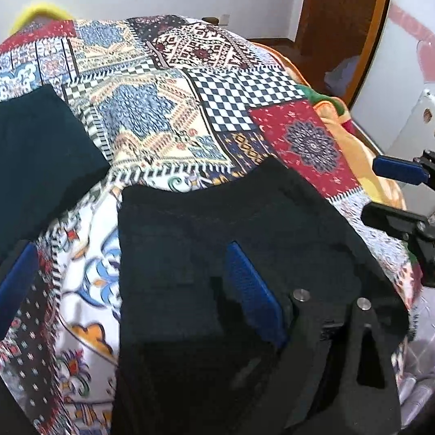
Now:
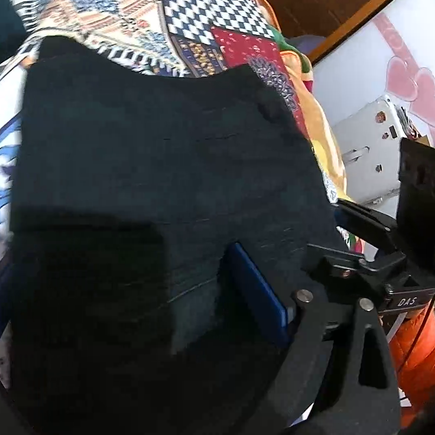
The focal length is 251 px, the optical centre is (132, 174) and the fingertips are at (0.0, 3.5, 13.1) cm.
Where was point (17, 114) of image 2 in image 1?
[117, 227]
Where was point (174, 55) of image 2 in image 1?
[221, 152]
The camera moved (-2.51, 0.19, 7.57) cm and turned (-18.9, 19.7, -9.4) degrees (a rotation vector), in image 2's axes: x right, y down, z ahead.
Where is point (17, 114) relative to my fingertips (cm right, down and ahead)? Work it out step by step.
In image 1: (117, 227)
Lens distortion: too large to triangulate
Estimated depth ≈ 13.6 cm
Right of the camera ≈ -6.9 cm
Down from the camera ≈ -3.6 cm
Offset = (right, down, depth) - fingertips = (-6.9, -3.6, 13.6) - (0.0, 3.5, 13.1) = (-6.9, -7.1, 0.5) cm
If I closed now, would that point be between the fingertips? no
